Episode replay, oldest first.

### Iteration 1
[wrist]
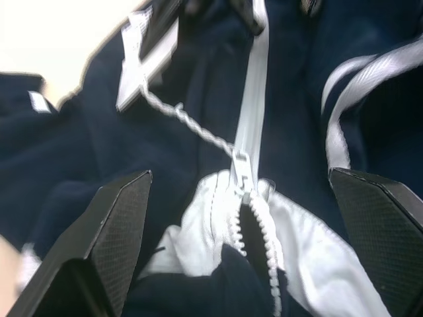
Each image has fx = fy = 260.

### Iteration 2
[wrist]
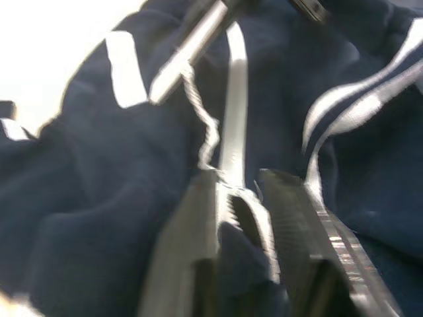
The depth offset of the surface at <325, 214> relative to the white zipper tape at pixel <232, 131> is -7.0 cm.
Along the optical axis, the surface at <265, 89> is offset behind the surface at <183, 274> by 9.8 cm.
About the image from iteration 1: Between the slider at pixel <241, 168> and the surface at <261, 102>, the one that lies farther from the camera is the surface at <261, 102>.
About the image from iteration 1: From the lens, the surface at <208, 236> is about 12.7 cm away.

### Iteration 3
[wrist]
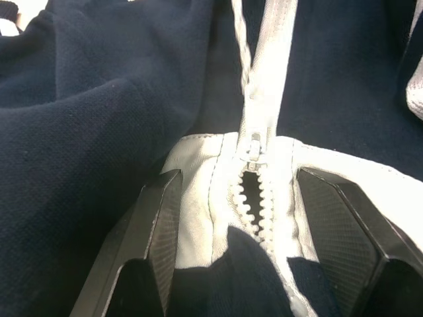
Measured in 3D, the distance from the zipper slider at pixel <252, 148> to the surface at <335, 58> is 5.2 cm.
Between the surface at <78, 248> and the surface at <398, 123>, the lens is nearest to the surface at <78, 248>.
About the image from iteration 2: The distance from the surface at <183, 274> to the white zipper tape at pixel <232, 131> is 9.1 cm.
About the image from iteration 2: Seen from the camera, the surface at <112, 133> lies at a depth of 13.4 cm.
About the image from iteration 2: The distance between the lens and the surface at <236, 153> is 12.8 cm.
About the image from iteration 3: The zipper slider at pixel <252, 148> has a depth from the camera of 9.7 cm.
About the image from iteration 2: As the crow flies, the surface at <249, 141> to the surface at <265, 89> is 3.6 cm.
